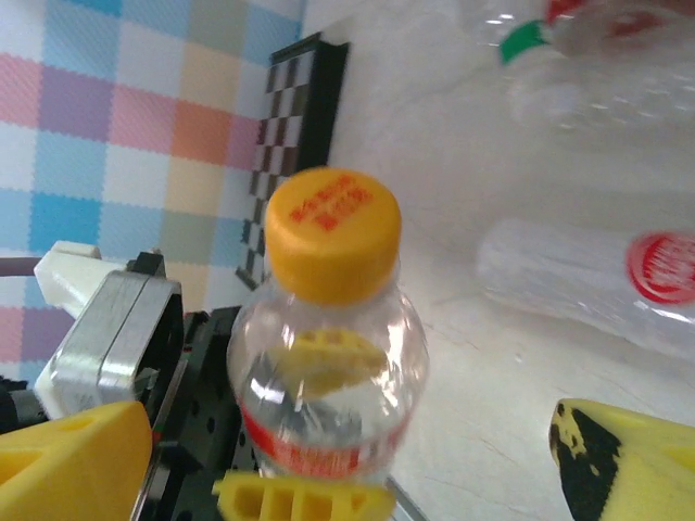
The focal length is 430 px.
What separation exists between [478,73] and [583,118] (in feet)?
0.47

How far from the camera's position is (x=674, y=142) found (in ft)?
0.72

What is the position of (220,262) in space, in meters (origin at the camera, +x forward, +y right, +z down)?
(0.752, -0.214, 0.000)

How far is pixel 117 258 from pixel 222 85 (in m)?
0.32

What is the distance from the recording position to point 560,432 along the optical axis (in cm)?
9.0

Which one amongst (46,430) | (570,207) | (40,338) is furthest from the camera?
(40,338)

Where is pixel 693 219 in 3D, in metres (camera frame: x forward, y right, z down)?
(0.211, 0.175, -0.021)

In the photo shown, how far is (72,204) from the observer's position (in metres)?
0.62

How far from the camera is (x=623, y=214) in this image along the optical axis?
0.24 meters

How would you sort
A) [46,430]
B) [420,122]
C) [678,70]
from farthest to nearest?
[420,122], [678,70], [46,430]

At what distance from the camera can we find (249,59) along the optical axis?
69.6cm

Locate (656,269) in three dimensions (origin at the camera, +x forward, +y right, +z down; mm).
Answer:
(179, 133, 3)

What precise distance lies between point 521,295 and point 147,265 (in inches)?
7.60

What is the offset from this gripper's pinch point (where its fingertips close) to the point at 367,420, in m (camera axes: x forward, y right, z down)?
(0.019, 0.005, 0.007)

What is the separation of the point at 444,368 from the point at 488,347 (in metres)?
0.05

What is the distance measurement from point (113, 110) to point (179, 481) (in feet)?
2.02

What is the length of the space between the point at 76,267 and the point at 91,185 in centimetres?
57.1

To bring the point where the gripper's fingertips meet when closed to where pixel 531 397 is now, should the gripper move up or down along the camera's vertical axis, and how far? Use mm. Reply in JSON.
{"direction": "down", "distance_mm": 54}

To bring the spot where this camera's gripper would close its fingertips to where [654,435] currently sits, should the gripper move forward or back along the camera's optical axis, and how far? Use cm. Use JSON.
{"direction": "back", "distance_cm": 2.1}

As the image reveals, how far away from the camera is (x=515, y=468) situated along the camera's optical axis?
284 millimetres

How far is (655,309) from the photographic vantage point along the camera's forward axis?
7.01 inches

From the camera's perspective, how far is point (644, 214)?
0.755ft

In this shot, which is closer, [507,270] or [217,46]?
[507,270]

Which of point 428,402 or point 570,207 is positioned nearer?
point 570,207

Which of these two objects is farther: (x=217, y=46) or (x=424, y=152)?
(x=217, y=46)

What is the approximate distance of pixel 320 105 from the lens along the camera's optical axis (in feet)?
1.75

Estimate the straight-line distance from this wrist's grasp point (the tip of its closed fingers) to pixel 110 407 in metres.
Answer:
0.05
